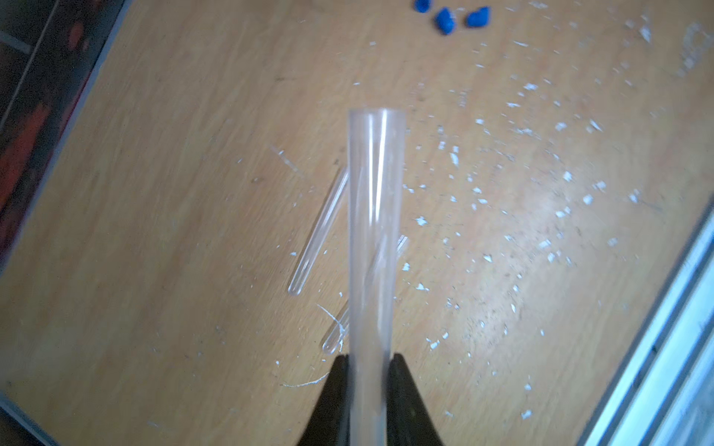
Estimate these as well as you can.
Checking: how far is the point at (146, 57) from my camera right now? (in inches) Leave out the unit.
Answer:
13.0
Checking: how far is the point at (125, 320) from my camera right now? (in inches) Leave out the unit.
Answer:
12.5
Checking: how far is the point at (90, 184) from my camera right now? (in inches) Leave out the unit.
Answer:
13.1
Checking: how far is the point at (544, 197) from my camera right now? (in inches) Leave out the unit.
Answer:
10.4
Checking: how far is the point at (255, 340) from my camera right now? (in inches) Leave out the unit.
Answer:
11.6
